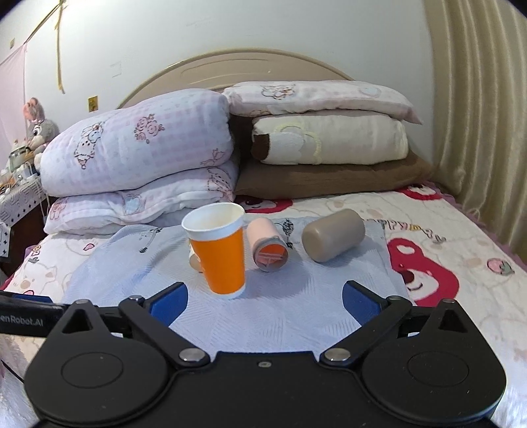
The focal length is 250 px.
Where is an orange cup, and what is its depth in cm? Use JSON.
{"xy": [222, 265], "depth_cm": 34.3}
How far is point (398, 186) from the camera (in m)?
0.716
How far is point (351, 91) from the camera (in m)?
0.625
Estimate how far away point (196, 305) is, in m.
0.373
